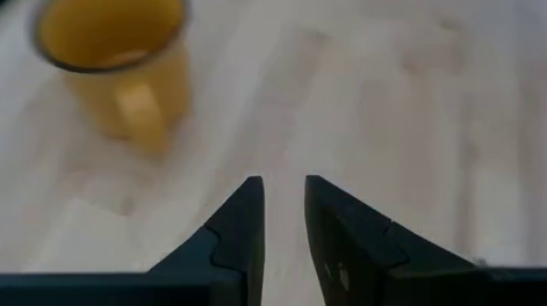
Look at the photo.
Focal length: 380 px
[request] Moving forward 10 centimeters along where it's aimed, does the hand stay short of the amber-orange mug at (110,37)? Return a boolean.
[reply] true
